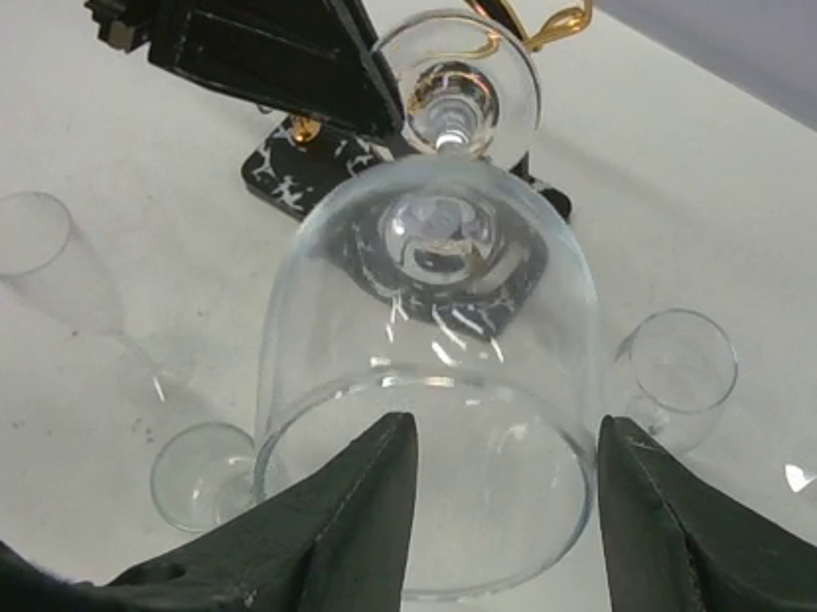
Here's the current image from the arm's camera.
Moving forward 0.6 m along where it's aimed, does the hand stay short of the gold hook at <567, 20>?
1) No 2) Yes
1)
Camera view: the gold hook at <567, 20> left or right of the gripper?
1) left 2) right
2)
